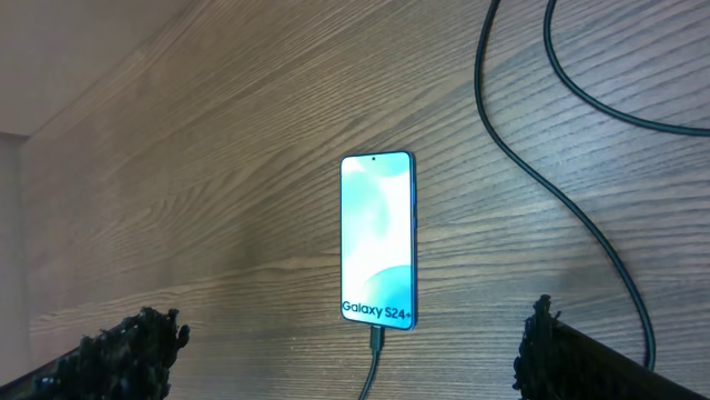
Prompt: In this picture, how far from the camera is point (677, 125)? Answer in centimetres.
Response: Point (677, 125) sits about 23.4 centimetres away.

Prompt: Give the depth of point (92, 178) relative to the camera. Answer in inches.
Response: Around 24.8 inches.

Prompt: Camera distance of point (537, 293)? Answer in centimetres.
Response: Close to 27.2 centimetres.

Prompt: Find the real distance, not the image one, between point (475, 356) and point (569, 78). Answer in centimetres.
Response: They're about 22.8 centimetres apart.

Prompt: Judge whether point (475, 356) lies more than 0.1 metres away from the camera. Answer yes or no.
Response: Yes.

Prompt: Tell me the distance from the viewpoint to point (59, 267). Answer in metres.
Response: Roughly 0.685 metres from the viewpoint.

